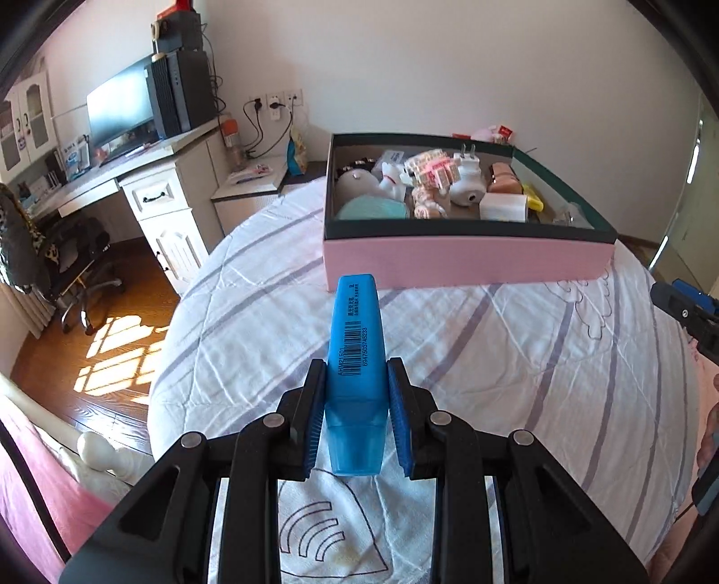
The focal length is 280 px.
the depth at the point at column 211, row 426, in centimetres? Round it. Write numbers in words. Thirteen centimetres.
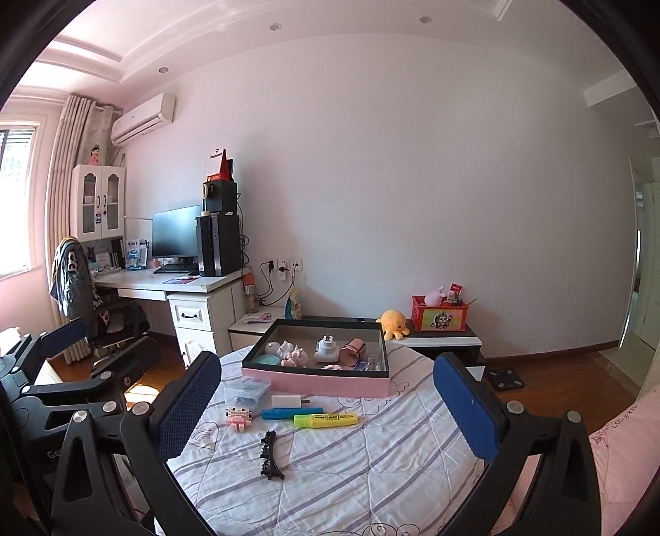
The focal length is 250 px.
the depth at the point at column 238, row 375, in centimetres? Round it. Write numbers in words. Forty-nine centimetres.
